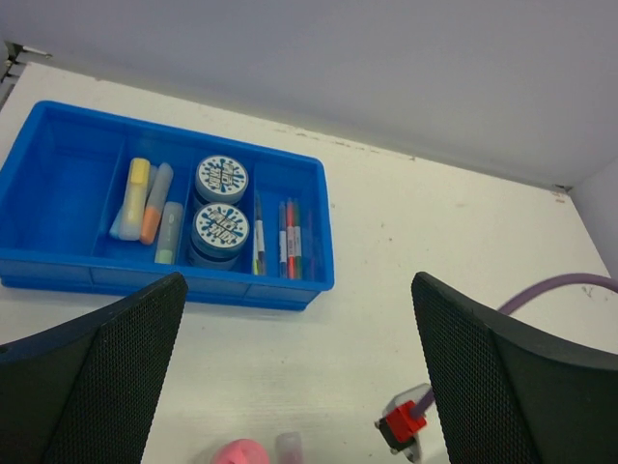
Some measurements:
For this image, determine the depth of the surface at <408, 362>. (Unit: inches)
20.2 inches
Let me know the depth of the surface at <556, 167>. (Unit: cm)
85.9 centimeters
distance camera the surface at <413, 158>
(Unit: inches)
29.5 inches
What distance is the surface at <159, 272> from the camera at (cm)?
36.8 centimeters
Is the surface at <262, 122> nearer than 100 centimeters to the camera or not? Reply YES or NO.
YES
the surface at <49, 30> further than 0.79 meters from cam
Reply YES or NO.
NO
